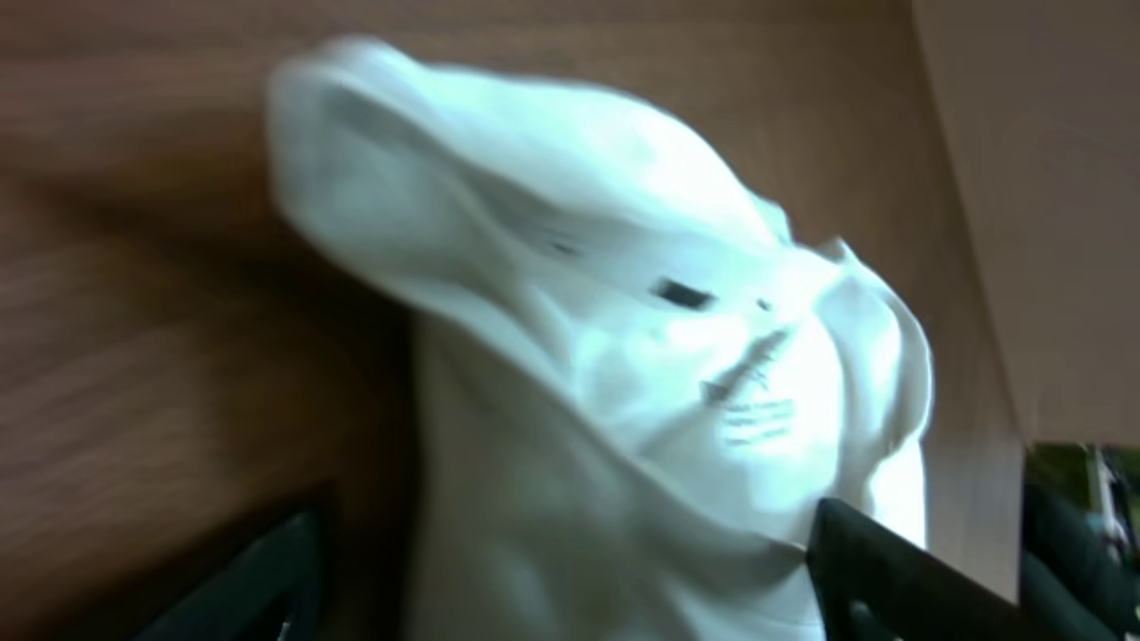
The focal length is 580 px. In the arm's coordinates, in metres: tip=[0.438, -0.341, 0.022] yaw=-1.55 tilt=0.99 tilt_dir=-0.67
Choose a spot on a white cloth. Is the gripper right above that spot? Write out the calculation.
White cloth: pixel (674, 365)
Where the gripper would land: (553, 524)
Gap right in the picture ≈ 0.021 m
Gap up in the picture ≈ 0.029 m
Picture right, in the arm's axes = (cos(yaw), sin(yaw)) = (cos(-1.55), sin(-1.55)) = (0.021, -1.000)
Picture up, in the arm's axes = (-sin(yaw), cos(yaw)) = (1.000, 0.021)
Move = gap right * picture right + gap up * picture up = 0.021 * (0.021, -1.000) + 0.029 * (1.000, 0.021) = (0.029, -0.020) m
Goal = tip + move = (0.438, -0.341) + (0.029, -0.020) = (0.467, -0.361) m
Length of the move = sqrt(0.029^2 + (-0.020)^2) = 0.035 m
Lined up (within 0.02 m)? 0.035 >= 0.02, so no
